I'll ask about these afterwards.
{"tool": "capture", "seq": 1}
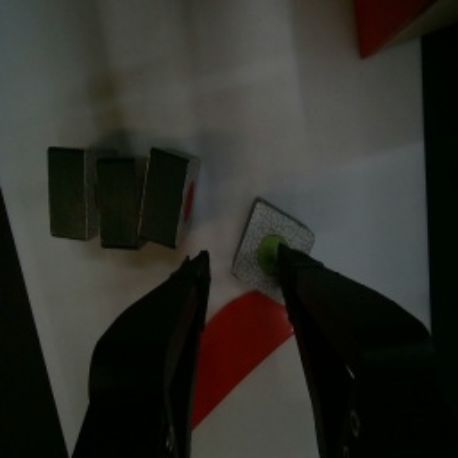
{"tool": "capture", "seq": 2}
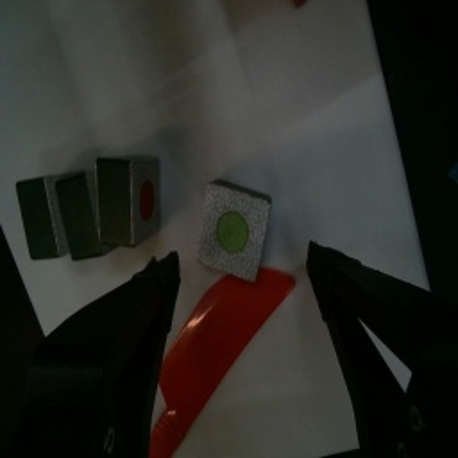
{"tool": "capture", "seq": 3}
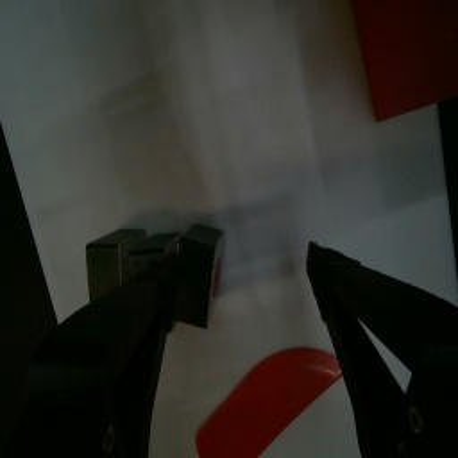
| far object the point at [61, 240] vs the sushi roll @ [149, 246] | the point at [61, 240] |
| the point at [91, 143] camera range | 0.193 metres |
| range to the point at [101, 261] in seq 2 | 0.206 metres |
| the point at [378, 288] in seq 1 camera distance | 0.186 metres |
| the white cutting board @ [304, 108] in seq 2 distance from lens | 0.163 metres |
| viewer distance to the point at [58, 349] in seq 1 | 0.206 metres |
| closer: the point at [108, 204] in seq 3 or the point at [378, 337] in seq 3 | the point at [378, 337] in seq 3 |
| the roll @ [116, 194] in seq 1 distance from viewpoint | 0.152 metres |
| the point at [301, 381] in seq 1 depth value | 0.199 metres |
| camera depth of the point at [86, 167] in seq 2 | 0.195 metres |
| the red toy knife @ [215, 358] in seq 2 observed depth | 0.200 metres |
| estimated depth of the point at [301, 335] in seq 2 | 0.187 metres |
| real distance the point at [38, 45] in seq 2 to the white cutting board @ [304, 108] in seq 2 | 0.179 metres |
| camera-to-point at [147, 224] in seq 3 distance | 0.195 metres |
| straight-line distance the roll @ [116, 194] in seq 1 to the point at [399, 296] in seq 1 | 0.185 metres |
